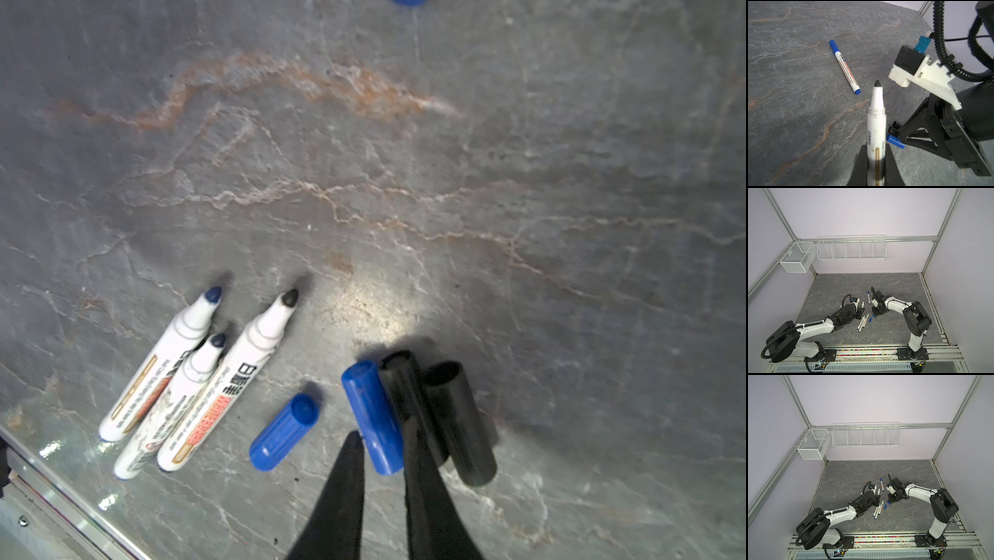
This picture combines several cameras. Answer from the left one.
- Give me the fingertip distance to the blue pen cap at (372, 416). Give it in meters. No need to be exact.
- 0.01 metres
